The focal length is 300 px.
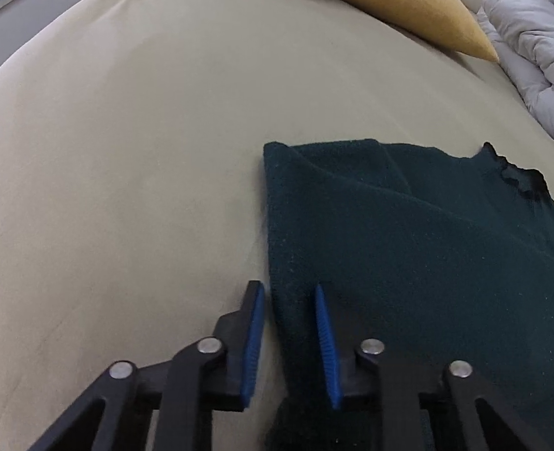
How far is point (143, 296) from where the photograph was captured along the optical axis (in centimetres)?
10.8

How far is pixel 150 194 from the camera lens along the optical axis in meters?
0.132

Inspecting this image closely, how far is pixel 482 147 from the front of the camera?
0.230m

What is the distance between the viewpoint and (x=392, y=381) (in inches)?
2.48

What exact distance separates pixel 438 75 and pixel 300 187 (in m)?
0.295

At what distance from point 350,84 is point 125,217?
201 mm

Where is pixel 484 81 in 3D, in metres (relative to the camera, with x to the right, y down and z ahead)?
(0.358, -0.246, 0.376)

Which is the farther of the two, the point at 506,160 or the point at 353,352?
the point at 506,160

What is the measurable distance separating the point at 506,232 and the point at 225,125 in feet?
0.710

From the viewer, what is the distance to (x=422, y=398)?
62 mm

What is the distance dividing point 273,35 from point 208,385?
0.927 ft

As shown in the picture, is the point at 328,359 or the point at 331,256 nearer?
the point at 328,359

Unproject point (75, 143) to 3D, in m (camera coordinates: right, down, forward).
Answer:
(-0.115, -0.044, 0.135)

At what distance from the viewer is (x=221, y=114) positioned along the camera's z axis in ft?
0.558

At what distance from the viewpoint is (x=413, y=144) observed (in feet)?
0.670

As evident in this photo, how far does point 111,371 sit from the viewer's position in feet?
0.214

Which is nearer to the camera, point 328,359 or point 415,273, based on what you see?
point 328,359
